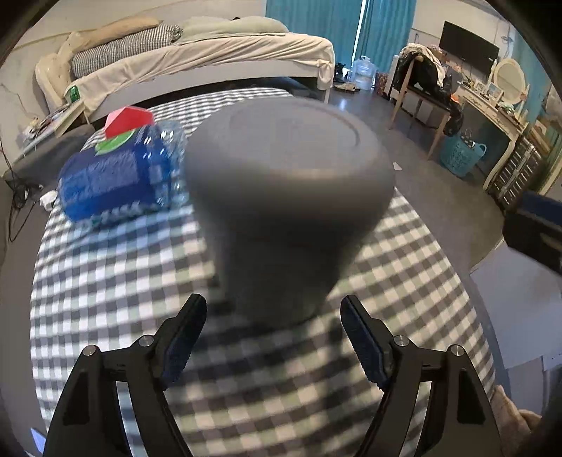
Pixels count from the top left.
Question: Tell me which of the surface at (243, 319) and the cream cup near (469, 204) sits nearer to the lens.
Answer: This image doesn't seem to have a cream cup in it.

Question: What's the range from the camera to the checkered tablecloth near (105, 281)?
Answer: 125 mm

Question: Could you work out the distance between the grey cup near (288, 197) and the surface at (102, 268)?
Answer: 166 mm

